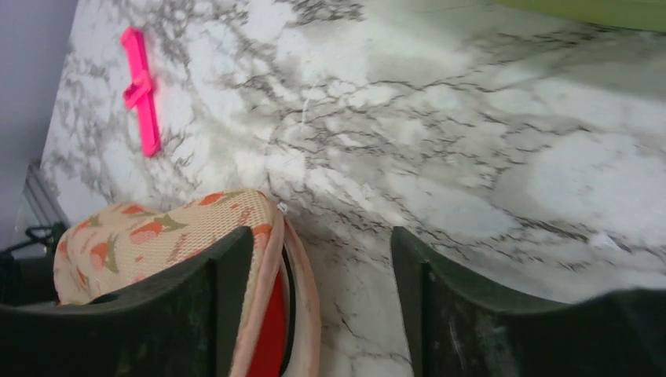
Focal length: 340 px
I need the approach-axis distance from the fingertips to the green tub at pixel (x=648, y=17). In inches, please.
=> 2.1 in
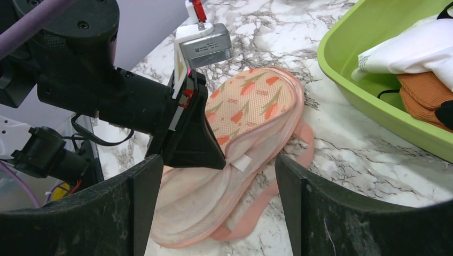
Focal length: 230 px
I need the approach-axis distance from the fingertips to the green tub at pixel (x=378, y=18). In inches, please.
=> 9.4 in
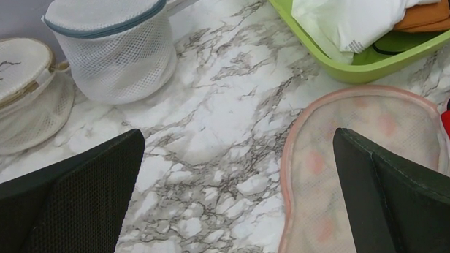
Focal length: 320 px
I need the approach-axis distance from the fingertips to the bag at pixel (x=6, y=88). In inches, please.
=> 7.7 in
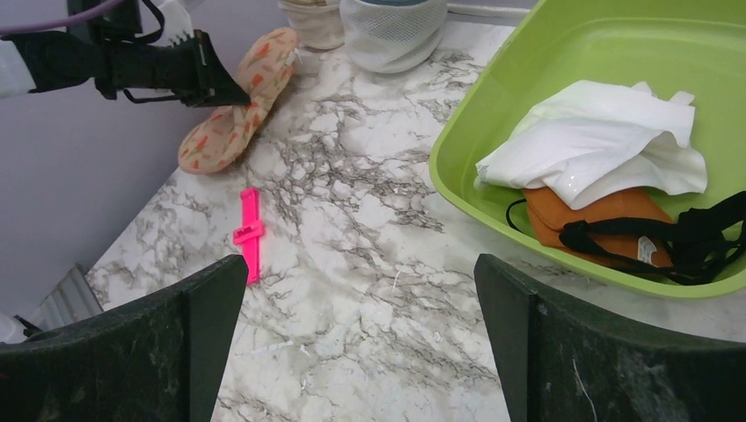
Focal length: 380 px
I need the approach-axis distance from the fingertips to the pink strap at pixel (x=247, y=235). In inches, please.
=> 9.7 in
